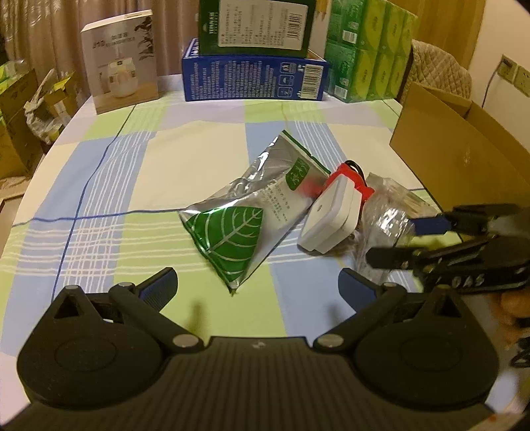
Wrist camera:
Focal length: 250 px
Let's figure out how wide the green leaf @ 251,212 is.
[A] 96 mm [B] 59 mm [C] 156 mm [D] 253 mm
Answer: B
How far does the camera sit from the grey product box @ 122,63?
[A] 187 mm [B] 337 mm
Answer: B
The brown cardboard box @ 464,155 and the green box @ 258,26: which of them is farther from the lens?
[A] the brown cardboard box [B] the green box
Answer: B
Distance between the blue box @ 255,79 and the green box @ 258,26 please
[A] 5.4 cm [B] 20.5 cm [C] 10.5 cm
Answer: C
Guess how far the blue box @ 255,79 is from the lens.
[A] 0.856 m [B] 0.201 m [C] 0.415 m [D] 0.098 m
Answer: C
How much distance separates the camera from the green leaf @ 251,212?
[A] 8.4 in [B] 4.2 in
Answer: A
